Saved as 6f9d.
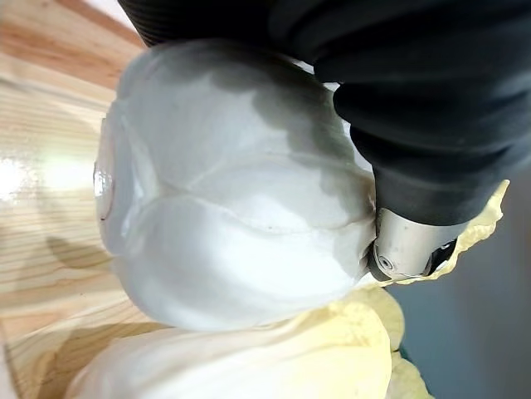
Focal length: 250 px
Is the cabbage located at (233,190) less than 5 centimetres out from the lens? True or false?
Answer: false
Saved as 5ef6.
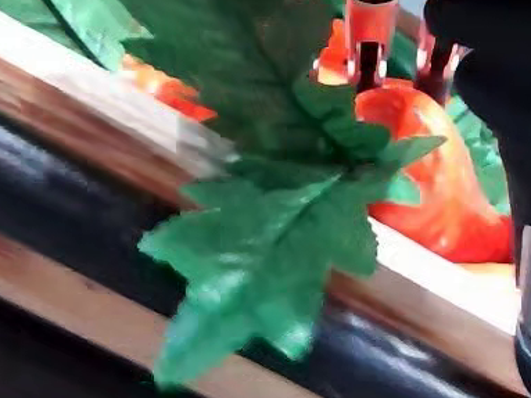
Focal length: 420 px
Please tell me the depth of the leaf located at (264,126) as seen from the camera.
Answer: Depth: 8.8 centimetres.
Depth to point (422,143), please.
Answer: Point (422,143) sits about 9.2 centimetres away.
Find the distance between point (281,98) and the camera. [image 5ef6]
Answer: Roughly 8.6 centimetres from the viewpoint.
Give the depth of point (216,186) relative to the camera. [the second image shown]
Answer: I'd say 8.0 centimetres.
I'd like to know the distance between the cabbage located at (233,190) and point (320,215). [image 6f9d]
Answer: Around 2.8 centimetres, point to point.
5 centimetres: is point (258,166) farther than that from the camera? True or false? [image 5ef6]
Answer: true
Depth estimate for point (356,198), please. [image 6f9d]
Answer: About 8.0 centimetres.
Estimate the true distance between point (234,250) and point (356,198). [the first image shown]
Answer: It comes to 4.1 centimetres.
